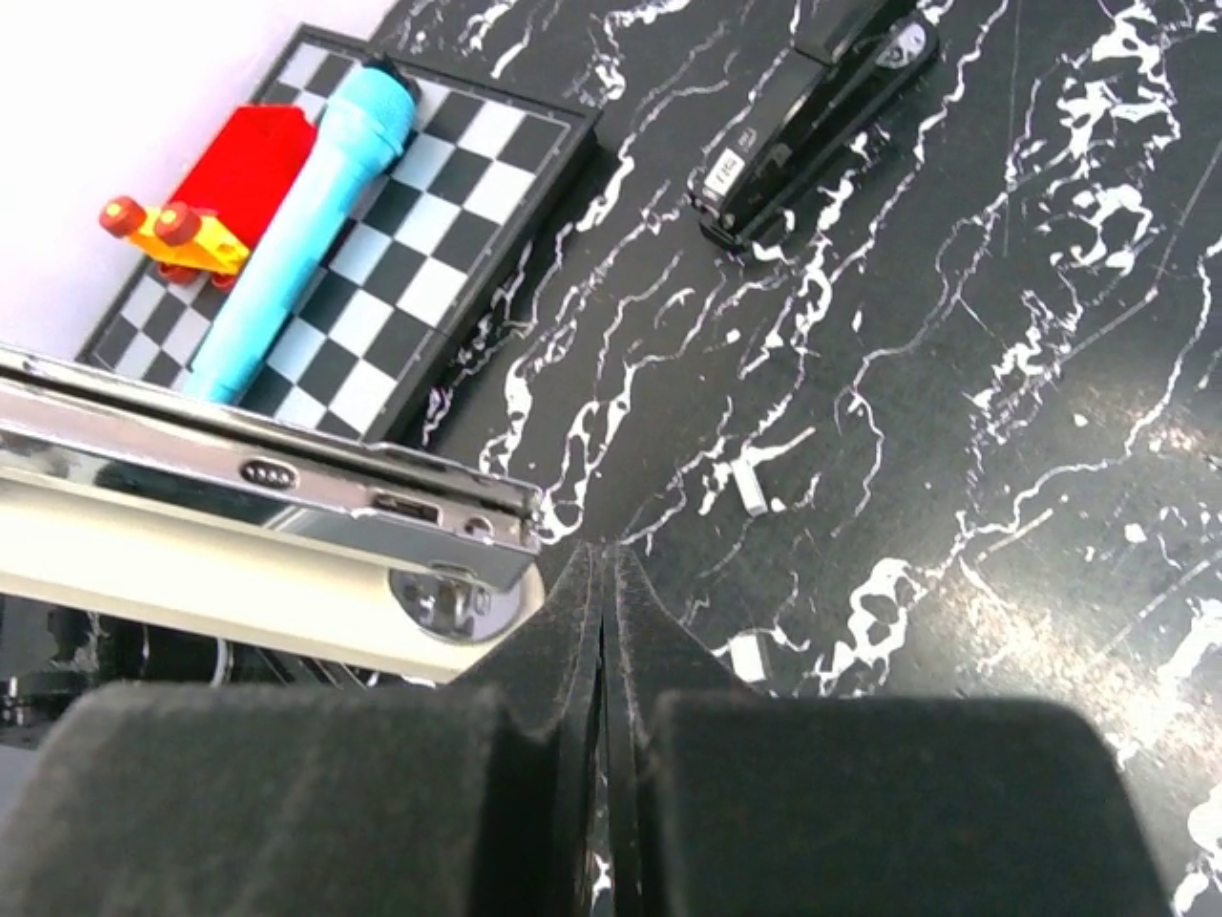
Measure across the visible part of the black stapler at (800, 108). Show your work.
Real span ≈ 5.1 cm
Edge pixels: (768, 80), (843, 146)
Apparent span = sqrt((843 - 768)^2 + (146 - 80)^2) = 100 px
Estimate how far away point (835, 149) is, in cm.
38.1
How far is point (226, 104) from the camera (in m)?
0.572
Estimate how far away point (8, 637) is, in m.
0.320
